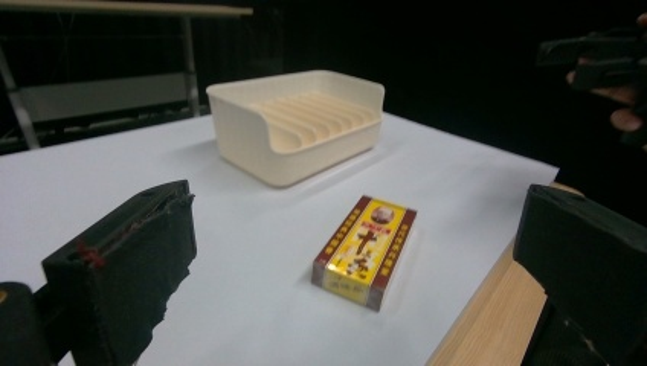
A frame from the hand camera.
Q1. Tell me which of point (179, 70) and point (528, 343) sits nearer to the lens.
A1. Point (528, 343).

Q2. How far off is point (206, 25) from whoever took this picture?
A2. 226.3 cm.

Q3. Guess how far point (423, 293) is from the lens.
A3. 27.1 cm.

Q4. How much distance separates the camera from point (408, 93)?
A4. 101.3 cm.

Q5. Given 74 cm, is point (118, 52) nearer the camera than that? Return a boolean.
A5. False

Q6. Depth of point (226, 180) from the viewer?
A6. 39.6 cm.

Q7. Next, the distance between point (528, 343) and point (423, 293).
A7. 8.2 cm.

